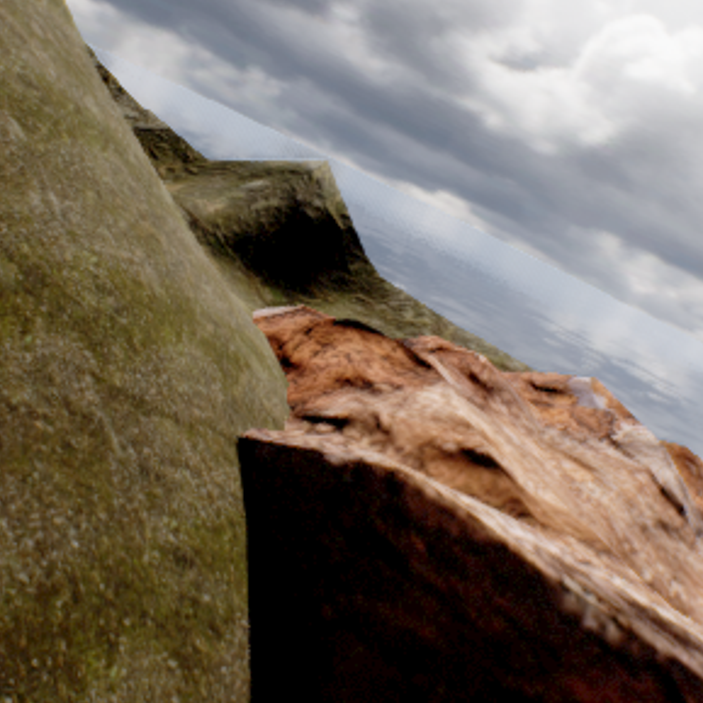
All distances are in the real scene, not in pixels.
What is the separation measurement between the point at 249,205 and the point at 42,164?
66.6 feet

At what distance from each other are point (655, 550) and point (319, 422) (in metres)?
9.18

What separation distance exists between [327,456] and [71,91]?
7.33 m

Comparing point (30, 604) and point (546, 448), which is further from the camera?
point (546, 448)

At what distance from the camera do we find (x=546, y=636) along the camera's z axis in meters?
11.5

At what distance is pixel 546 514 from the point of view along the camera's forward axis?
46.8 ft

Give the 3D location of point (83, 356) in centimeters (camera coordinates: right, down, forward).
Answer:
(-341, 1, 976)

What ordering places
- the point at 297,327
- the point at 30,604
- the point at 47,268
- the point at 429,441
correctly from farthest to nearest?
1. the point at 297,327
2. the point at 429,441
3. the point at 47,268
4. the point at 30,604

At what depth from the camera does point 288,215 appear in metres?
31.3

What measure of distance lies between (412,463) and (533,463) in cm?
449

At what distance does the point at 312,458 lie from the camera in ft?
39.7

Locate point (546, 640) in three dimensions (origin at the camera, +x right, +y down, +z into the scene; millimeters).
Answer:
(2572, 3792, 11495)

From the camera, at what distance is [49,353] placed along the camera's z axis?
9.28m

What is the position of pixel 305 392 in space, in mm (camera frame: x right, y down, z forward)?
(-964, 703, 15521)

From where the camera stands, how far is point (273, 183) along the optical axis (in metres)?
31.6

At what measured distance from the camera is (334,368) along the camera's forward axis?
16.4 metres

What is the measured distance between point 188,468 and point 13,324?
3151 mm

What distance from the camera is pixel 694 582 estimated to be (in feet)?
63.1

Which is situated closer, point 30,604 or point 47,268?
point 30,604

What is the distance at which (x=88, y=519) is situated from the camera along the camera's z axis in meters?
8.97

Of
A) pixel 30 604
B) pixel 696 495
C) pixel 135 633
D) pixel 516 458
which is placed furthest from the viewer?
pixel 696 495

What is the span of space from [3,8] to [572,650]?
12.8m

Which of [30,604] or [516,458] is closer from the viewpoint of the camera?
[30,604]
